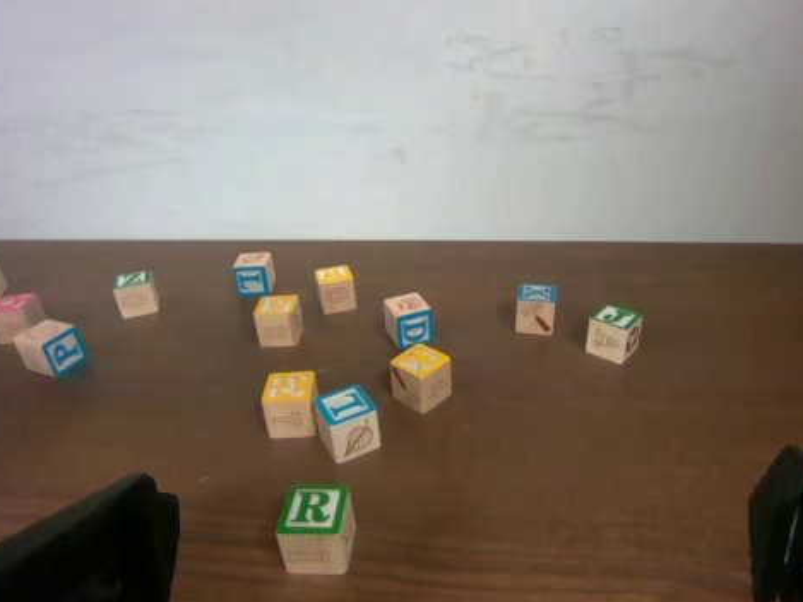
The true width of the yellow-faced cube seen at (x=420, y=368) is 4.1 cm.
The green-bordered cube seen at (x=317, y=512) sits 26.6 cm from the camera.
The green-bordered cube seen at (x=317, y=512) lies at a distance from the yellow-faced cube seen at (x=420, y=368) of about 12.6 cm.
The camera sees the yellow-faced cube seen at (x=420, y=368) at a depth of 36.8 cm.
